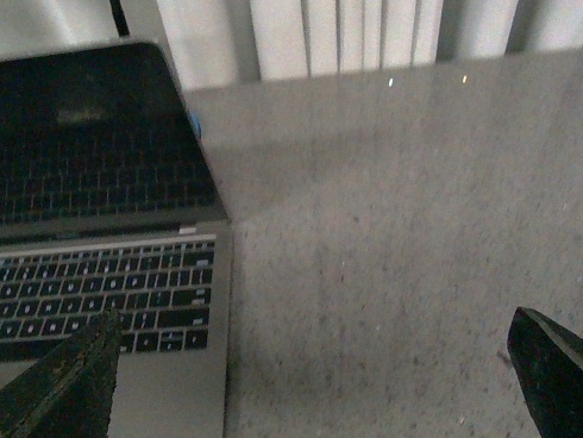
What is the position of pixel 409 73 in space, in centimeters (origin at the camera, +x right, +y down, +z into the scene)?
(13.9, -17.2, 56.4)

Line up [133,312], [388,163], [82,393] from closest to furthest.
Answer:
[82,393]
[133,312]
[388,163]

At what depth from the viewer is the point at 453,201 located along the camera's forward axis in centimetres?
42.5

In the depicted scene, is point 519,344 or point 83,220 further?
point 83,220

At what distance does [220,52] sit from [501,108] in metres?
0.320

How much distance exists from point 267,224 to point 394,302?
13.3 cm

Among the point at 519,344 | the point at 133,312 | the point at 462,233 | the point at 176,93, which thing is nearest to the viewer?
the point at 519,344

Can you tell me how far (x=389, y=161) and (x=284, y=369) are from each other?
0.234m

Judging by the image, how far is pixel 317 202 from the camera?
0.439m

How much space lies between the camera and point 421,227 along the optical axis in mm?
408

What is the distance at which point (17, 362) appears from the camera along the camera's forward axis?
35.0 cm

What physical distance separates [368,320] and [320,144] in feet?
0.687

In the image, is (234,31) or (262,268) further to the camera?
(234,31)

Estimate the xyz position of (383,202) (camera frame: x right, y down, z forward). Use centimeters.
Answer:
(8.3, -1.4, 43.2)

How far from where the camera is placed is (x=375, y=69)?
576mm

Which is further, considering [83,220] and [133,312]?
[83,220]

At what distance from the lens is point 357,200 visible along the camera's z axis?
43.7cm

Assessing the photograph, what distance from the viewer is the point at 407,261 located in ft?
1.270

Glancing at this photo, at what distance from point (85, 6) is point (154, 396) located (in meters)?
0.422

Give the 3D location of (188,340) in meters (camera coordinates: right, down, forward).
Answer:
(-0.077, 0.091, 0.349)

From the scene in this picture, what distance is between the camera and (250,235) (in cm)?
42.2

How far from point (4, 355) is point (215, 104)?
345 mm

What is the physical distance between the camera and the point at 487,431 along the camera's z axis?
11.60 inches
